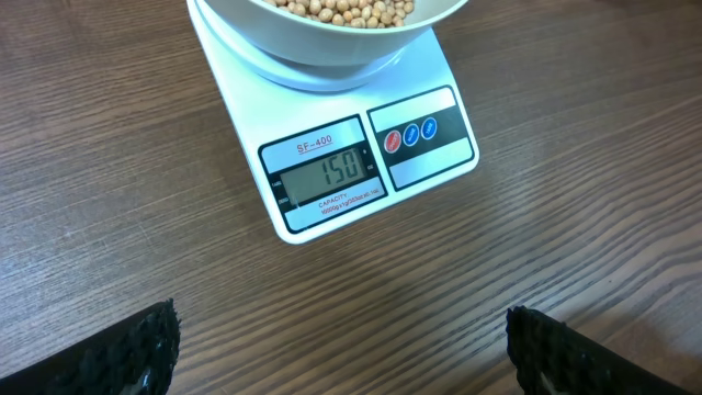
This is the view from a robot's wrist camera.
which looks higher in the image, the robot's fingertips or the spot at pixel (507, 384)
The robot's fingertips.
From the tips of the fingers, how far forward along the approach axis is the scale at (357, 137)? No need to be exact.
~15 cm.
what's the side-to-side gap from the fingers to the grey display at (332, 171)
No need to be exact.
1 cm to the left.
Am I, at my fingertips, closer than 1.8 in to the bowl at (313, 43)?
No.
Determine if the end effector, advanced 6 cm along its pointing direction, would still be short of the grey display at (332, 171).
Yes.
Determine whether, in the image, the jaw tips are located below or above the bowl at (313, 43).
Below.
